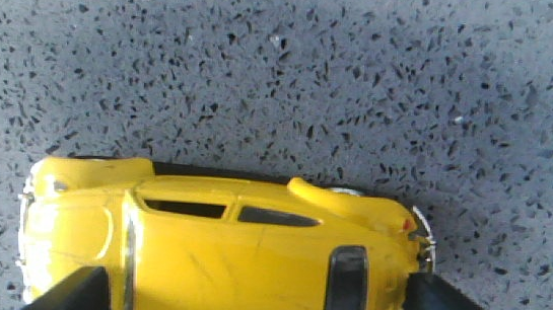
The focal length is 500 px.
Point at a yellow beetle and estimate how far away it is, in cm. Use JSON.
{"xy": [238, 273], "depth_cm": 10.5}
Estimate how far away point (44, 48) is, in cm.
14.4
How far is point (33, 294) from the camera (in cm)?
11.6
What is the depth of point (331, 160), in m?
0.138
